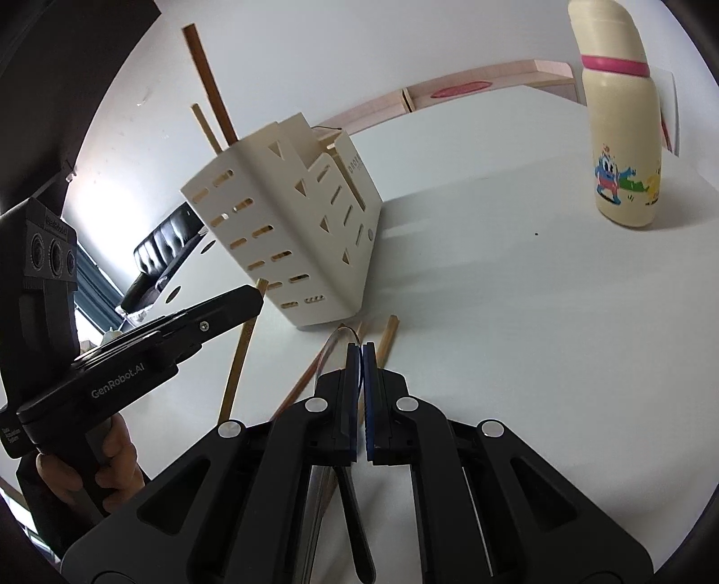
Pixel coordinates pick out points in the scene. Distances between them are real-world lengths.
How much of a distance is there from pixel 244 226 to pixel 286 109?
1679mm

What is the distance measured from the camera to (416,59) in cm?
117.9

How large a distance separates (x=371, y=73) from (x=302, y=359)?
1652mm

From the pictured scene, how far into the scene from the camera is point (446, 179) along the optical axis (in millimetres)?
375

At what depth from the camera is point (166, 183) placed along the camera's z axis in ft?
7.24

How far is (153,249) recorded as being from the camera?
8.516 feet

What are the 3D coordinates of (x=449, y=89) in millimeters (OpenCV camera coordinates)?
(488, -1044, 1157)

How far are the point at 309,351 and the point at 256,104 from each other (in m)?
1.80

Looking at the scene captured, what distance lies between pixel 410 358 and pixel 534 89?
909 millimetres

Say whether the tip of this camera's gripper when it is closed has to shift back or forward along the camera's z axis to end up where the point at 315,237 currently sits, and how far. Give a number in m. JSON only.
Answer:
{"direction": "forward", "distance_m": 0.077}

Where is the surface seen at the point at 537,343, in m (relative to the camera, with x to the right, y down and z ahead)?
(0.122, 0.039, 0.158)

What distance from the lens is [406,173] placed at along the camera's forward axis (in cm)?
44.4

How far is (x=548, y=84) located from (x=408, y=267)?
130.9 cm

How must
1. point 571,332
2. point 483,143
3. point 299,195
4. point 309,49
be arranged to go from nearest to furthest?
1. point 571,332
2. point 299,195
3. point 483,143
4. point 309,49

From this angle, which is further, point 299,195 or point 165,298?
point 165,298

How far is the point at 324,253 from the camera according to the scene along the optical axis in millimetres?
214

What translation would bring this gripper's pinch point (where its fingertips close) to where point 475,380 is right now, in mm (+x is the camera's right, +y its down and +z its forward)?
(75, 25, 32)

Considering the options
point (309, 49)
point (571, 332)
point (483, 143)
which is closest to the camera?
point (571, 332)

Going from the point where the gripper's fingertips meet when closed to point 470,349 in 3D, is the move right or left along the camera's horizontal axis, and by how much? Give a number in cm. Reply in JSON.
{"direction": "right", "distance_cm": 7.7}

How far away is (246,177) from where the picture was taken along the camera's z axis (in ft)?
0.54

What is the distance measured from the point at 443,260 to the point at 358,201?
0.382ft

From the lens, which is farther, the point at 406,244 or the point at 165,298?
the point at 165,298

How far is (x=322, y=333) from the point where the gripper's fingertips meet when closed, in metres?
0.14

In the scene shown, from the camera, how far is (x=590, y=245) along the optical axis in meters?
0.19

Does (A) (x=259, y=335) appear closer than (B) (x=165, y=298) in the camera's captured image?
Yes

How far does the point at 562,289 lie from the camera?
0.580 feet

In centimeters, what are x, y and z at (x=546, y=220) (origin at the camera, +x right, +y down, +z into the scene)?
(19.3, -6.6, 23.2)
